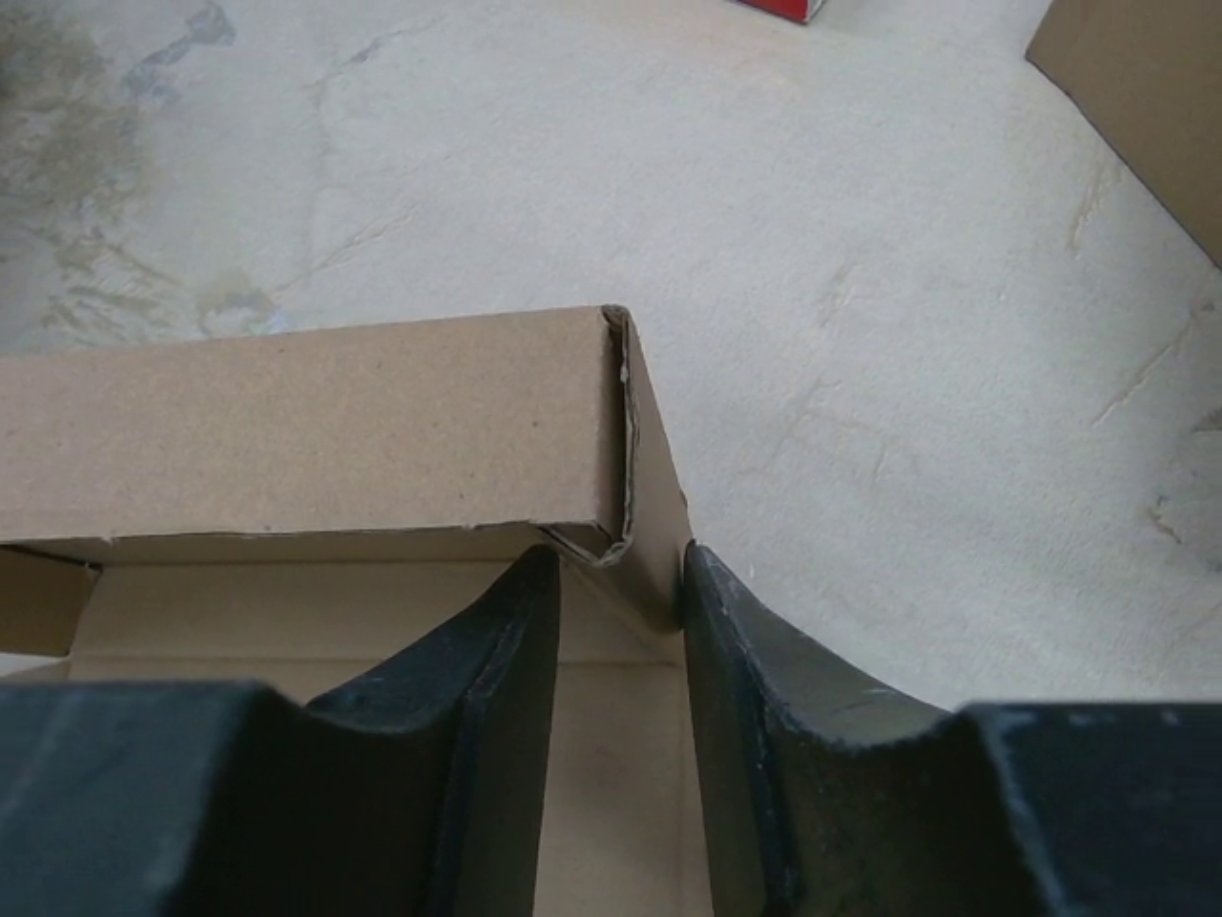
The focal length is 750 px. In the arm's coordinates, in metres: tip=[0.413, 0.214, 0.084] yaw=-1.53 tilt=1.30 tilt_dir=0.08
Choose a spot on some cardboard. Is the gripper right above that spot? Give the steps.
Cardboard: at (1138, 62)
Where the gripper would land: (619, 560)
Offset right in the picture ≈ 0.152 m
Offset up in the picture ≈ 0.158 m
Picture right, in the arm's axes = (cos(yaw), sin(yaw)) = (cos(-1.53), sin(-1.53)) = (0.041, -0.999)
Picture up, in the arm's axes = (-sin(yaw), cos(yaw)) = (0.999, 0.041)
Move = offset right * picture right + offset up * picture up = 0.152 * (0.041, -0.999) + 0.158 * (0.999, 0.041) = (0.164, -0.145) m
Goal = tip + move = (0.413, 0.214) + (0.164, -0.145) = (0.577, 0.069) m
Distance to move = sqrt(0.164^2 + (-0.145)^2) = 0.219 m
Lined up (within 0.02 m)? 0.219 >= 0.02, so no
